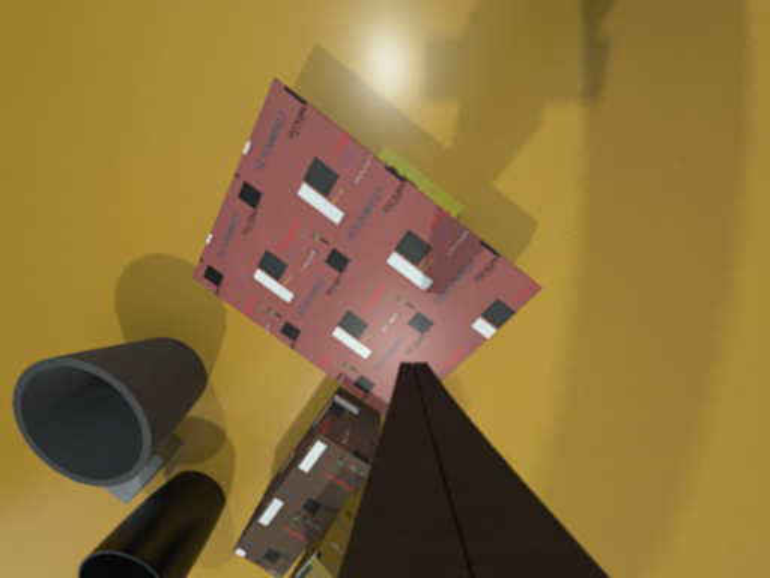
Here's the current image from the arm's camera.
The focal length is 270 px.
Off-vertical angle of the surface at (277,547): 90°
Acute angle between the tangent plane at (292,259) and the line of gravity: 81°
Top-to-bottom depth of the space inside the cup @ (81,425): 2 inches
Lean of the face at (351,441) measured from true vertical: 0°
